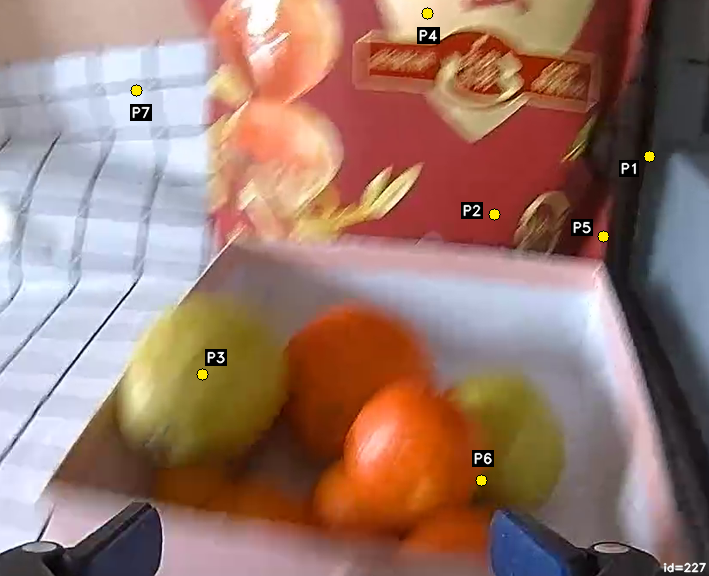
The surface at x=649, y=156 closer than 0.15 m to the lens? nope
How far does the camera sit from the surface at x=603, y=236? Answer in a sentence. Measured from the camera, the surface at x=603, y=236 is 0.327 m away.
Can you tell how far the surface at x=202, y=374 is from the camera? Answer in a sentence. Judging by eye, the surface at x=202, y=374 is 0.205 m from the camera.
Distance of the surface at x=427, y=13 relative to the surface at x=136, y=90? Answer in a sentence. A straight line from the surface at x=136, y=90 to the surface at x=427, y=13 would be 0.249 m long.
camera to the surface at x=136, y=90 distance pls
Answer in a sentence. From where the picture was taken, the surface at x=136, y=90 is about 0.444 m away.
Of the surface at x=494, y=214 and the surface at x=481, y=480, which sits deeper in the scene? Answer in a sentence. Comparing the surface at x=494, y=214 with the surface at x=481, y=480, the object at greater depth is the surface at x=494, y=214.
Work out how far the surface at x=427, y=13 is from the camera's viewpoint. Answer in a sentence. The distance between the lens and the surface at x=427, y=13 is 0.291 m.
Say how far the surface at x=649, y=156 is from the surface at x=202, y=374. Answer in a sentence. As the crow flies, the surface at x=649, y=156 to the surface at x=202, y=374 is 0.275 m.
